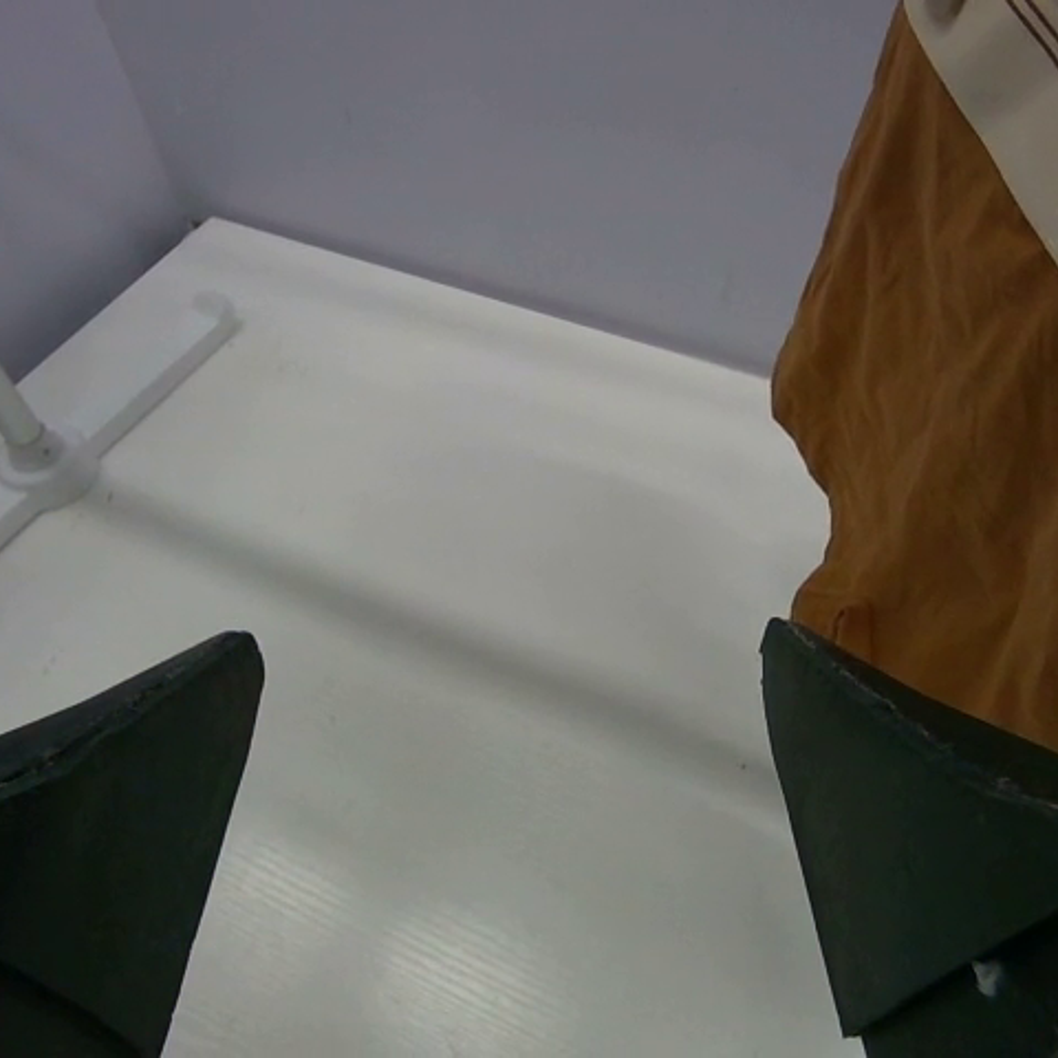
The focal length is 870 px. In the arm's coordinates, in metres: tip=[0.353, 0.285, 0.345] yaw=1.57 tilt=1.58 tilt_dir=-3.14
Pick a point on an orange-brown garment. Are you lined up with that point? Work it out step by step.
Orange-brown garment: at (946, 417)
Spot straight below the gripper: (569, 1032)
Gap right in the picture ≈ 0.126 m
Gap up in the picture ≈ 0.115 m
Picture right, in the arm's axes = (cos(yaw), sin(yaw)) = (cos(1.57), sin(1.57)) = (0.001, 1.000)
Picture up, in the arm's axes = (-sin(yaw), cos(yaw)) = (-1.000, 0.001)
Move = gap right × picture right + gap up × picture up = 0.126 × (0.001, 1.000) + 0.115 × (-1.000, 0.001) = (-0.115, 0.126) m
Goal = tip + move = (0.353, 0.285) + (-0.115, 0.126) = (0.238, 0.411) m
Length of the move = √((-0.115)² + 0.126²) = 0.171 m
Lined up (within 0.02 m)? 0.171 ≥ 0.02, so no
